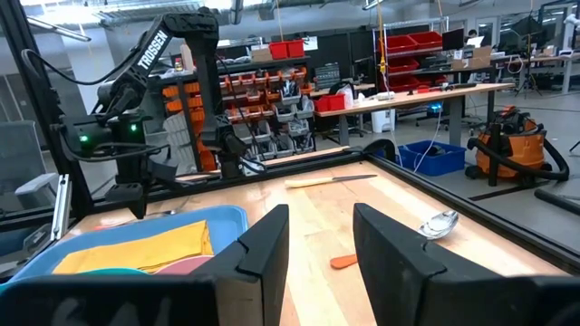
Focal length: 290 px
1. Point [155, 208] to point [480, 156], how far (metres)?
2.616 m
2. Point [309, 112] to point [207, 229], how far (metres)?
1.848 m
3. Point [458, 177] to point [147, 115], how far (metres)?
2.714 m
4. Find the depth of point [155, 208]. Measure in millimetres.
669 mm
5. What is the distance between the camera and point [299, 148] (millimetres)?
2411 mm
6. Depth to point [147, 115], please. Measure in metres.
0.572 m
